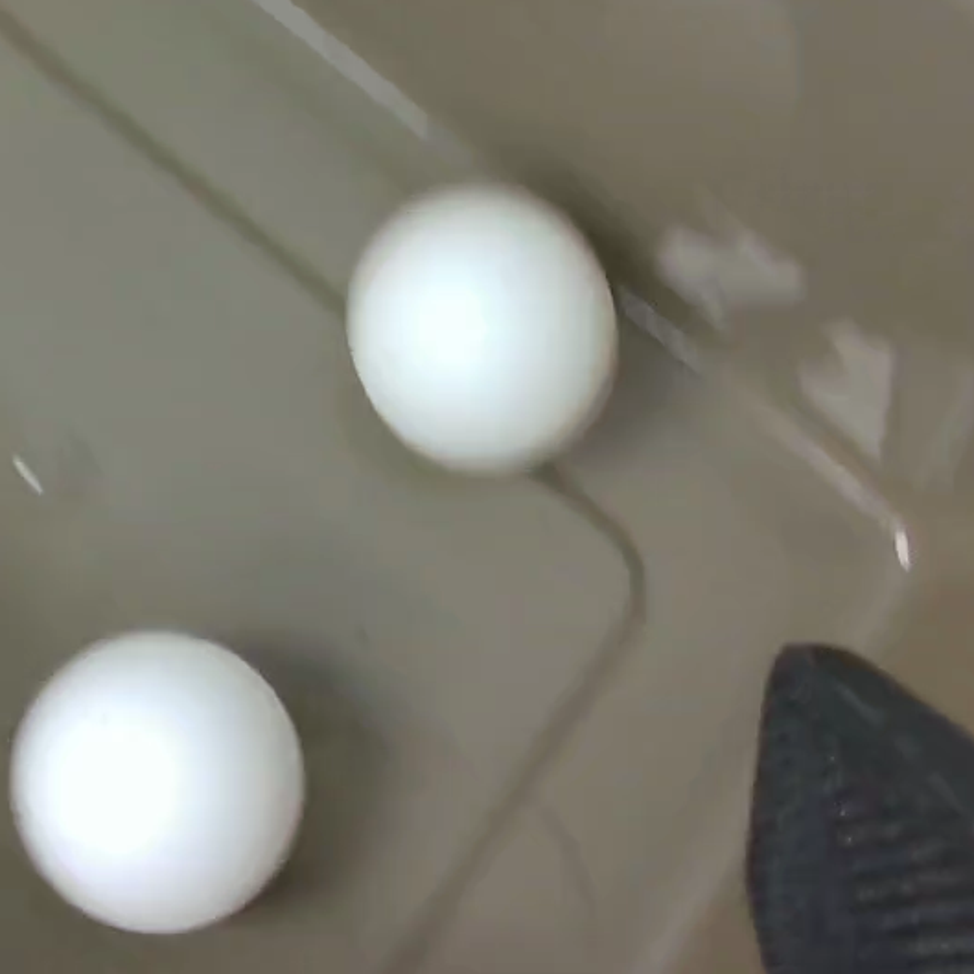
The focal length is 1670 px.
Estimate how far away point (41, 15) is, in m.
0.279
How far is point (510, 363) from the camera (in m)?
0.246
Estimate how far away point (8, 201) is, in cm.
27.3
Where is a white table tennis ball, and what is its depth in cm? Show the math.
Position in the image: (161, 759)
Edges: (11, 782), (302, 782)
Size in the image = 302 - 11 = 291 px
Actual size ~ 4.0 cm
Depth = focal length * actual size / size in the image = 1670 * 4.0 / 291 = 23.0 cm
